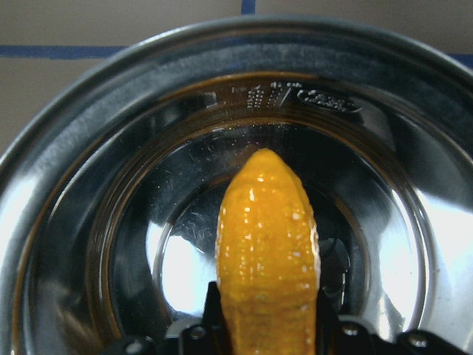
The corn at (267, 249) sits 5.7 centimeters from the gripper's fingertips.
